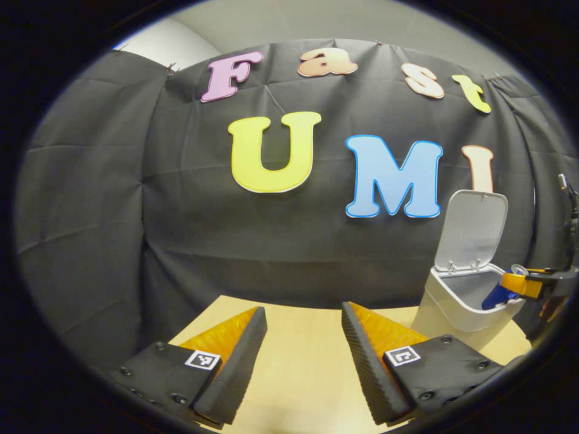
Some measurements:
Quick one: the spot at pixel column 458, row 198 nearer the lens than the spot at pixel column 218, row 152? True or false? true
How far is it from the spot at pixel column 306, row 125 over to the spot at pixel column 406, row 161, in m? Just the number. 0.422
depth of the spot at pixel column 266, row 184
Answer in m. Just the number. 0.717
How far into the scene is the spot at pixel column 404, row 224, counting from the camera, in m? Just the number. 0.648
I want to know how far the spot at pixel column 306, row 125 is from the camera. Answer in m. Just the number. 0.674
